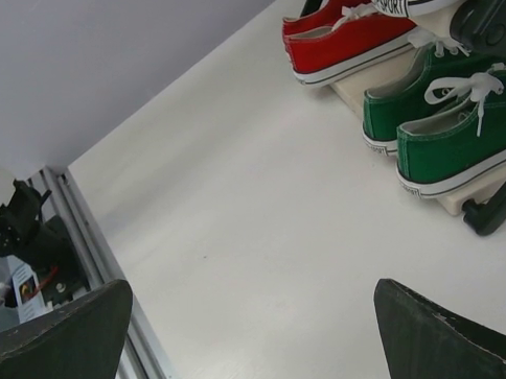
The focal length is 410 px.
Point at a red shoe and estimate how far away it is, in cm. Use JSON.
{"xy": [326, 52], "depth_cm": 56.0}
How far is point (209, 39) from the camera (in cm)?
91.4
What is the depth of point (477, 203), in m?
0.408
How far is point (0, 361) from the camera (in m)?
0.076
